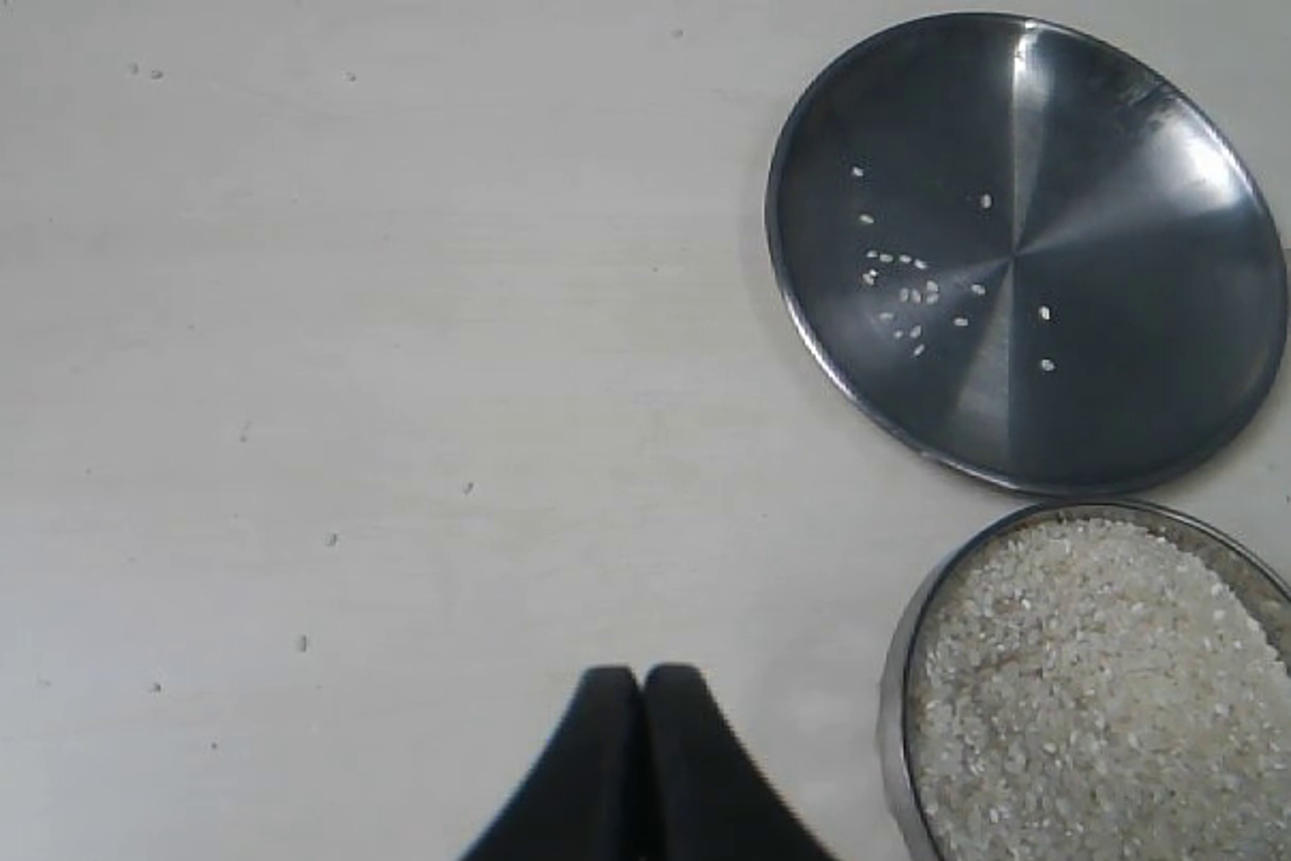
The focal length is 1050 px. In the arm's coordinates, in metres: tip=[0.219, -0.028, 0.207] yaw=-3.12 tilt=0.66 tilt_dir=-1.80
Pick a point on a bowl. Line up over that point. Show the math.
Bowl: pixel (1289, 626)
Going straight down, the gripper lands at: (502, 759)
Gap right in the picture ≈ 0.230 m
Gap up in the picture ≈ 0.039 m
Picture right, in the arm's axes = (cos(yaw), sin(yaw)) = (cos(-3.12), sin(-3.12)) = (-1.000, -0.022)
Picture up, in the arm's axes = (-sin(yaw), cos(yaw)) = (0.022, -1.000)
Move = gap right × picture right + gap up × picture up = 0.230 × (-1.000, -0.022) + 0.039 × (0.022, -1.000) = (-0.229, -0.044) m
New position = tip + move = (0.219, -0.028) + (-0.229, -0.044) = (-0.010, -0.072) m
Length of the move = √((-0.229)² + (-0.044)²) = 0.233 m
Already lined up (within 0.02 m)? 0.233 ≥ 0.02, so no
